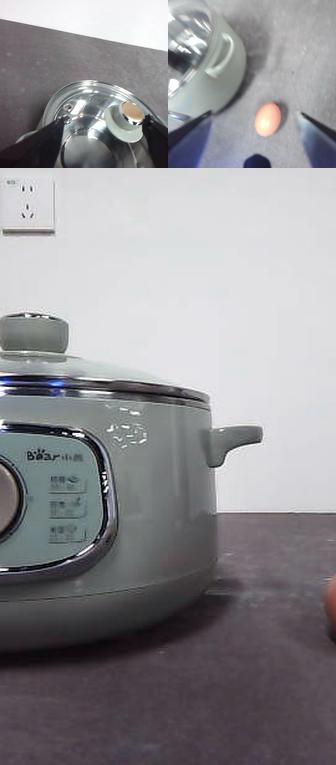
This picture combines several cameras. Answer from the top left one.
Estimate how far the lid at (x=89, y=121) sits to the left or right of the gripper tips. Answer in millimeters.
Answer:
32 millimeters left
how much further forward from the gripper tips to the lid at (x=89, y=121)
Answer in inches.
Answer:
8.9 inches
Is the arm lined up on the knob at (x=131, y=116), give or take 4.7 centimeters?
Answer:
no
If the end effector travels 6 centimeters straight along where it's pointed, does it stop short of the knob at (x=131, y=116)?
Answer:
yes
